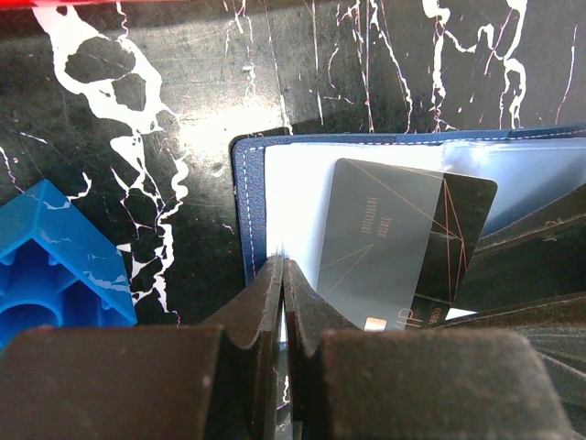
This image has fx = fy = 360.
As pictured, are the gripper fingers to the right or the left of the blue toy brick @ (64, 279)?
right
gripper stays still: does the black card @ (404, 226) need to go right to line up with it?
Nope.
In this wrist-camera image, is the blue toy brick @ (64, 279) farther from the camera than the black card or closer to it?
closer
